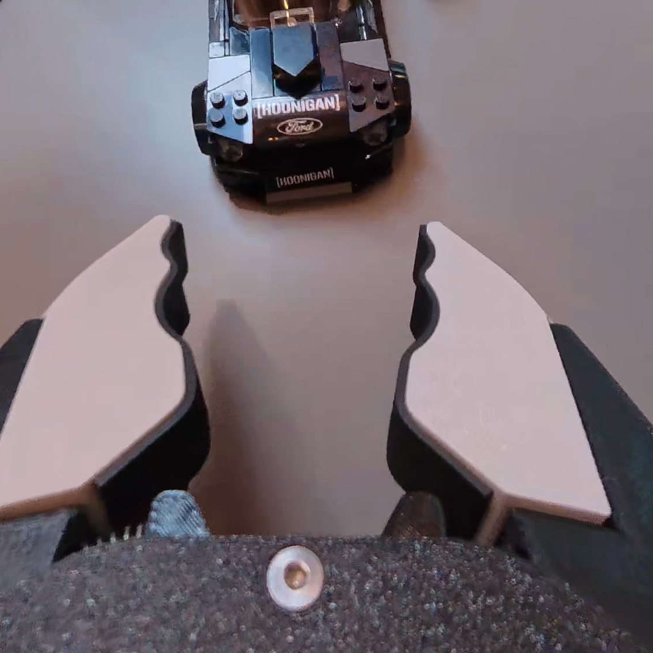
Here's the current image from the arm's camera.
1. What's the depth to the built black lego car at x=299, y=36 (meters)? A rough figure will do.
0.15 m.
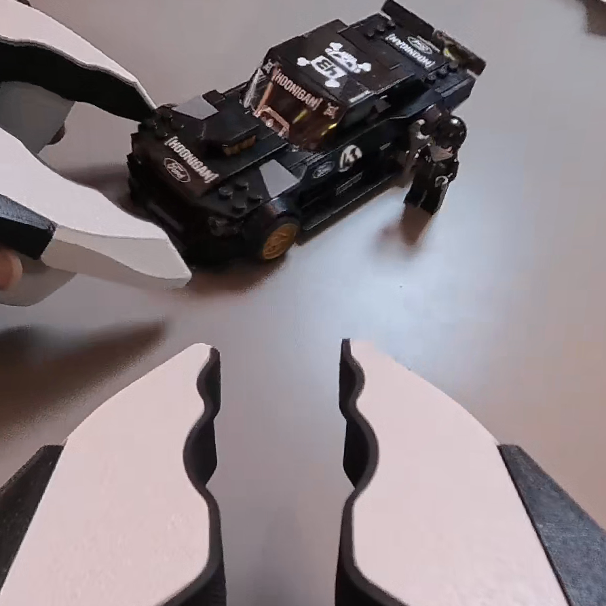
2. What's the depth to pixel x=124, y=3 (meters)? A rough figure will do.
0.34 m.
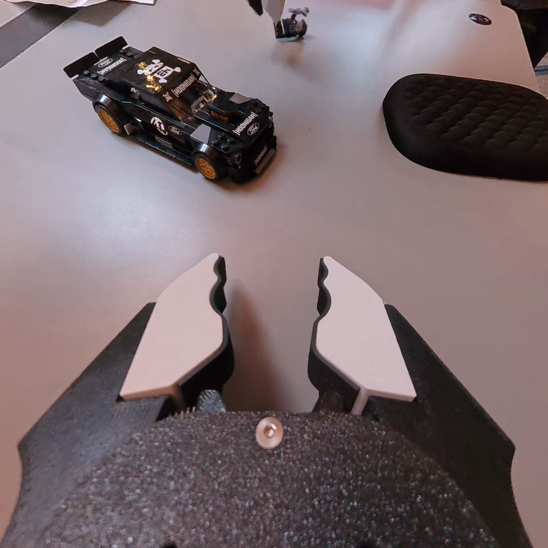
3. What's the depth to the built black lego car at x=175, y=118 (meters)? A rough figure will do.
0.18 m.
